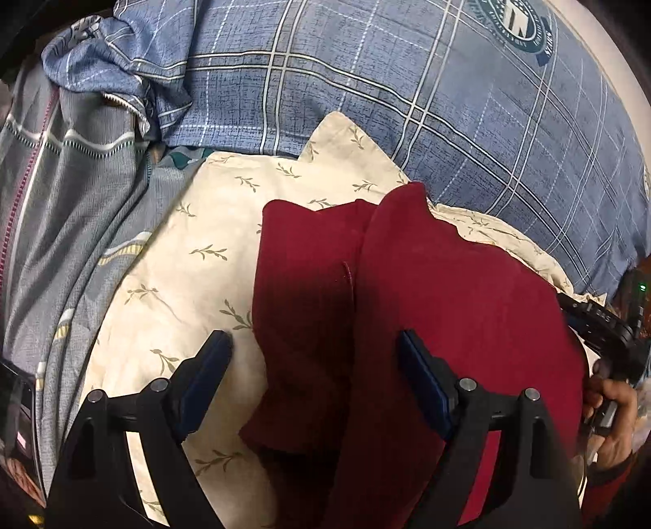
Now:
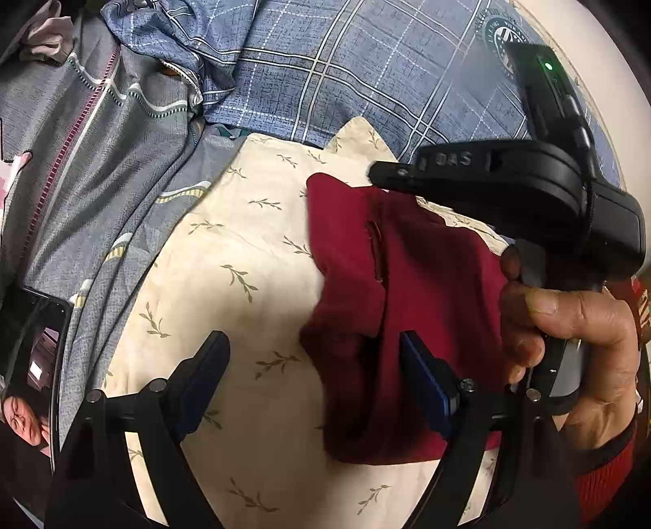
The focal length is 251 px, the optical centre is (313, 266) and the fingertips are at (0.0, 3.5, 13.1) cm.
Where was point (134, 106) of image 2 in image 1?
[72, 155]
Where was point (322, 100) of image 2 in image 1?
[288, 99]
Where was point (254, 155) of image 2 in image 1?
[209, 183]
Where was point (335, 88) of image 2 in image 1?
[300, 82]
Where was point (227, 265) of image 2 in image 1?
[157, 349]
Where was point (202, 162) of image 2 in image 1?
[146, 206]
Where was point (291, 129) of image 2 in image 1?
[259, 139]
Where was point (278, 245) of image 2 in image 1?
[214, 316]
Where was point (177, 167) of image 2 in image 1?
[123, 214]
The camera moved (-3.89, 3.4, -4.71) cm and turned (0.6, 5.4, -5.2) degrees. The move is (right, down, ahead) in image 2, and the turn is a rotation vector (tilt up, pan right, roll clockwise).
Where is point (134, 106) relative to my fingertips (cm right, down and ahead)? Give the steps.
Match in image 1: (72, 155)
Lens distortion: too large to triangulate
Estimated depth ≈ 14.4 cm
Right of the camera ≈ -15.7 cm
Down from the camera ≈ -14.1 cm
From the fingertips = (right, down, depth) - fingertips = (-15.7, -14.1, 14.4) - (0.0, 3.5, 13.1) = (-15.7, -17.6, 1.3) cm
Between the fingers? no
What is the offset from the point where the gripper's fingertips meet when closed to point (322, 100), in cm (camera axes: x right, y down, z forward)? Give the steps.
Match in image 1: (288, 99)
Lens distortion: too large to triangulate
Estimated depth ≈ 24.8 cm
Right of the camera ≈ 1.1 cm
Down from the camera ≈ -19.4 cm
From the fingertips = (right, down, depth) - fingertips = (1.1, -19.4, 24.8) - (0.0, 3.5, 13.1) = (1.1, -22.9, 11.7) cm
Between the fingers? no
